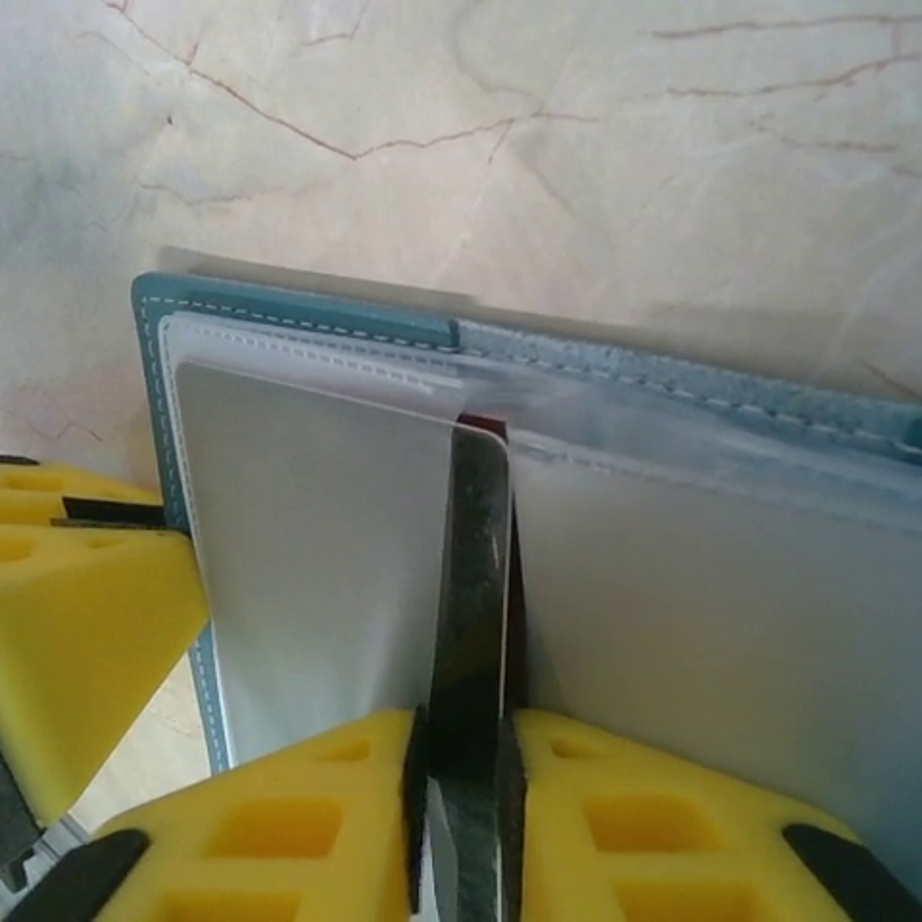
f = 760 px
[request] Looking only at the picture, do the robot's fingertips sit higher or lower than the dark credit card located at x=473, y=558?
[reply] lower
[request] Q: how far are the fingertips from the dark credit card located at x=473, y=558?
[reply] 2.7 cm
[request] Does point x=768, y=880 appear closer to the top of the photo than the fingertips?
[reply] no
